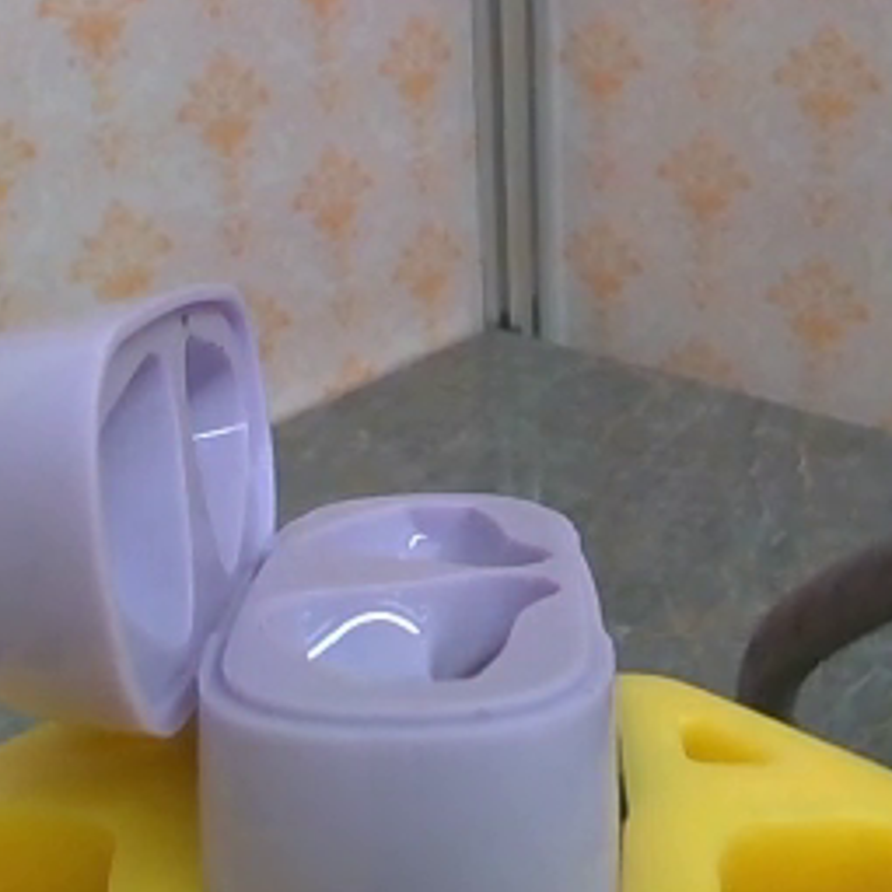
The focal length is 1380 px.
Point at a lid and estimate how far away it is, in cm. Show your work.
Pixel: (82, 501)
Endpoints: (53, 328), (119, 725)
Size in the image = √((119 − 53)² + (725 − 328)²) = 402 px
Physical size ≈ 1.9 cm
Depth = focal length × physical size ÷ size in the image = 1380 × 1.9 ÷ 402 = 6.5 cm
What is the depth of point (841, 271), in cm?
73.3
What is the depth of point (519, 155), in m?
0.838
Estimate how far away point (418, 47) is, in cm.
79.7
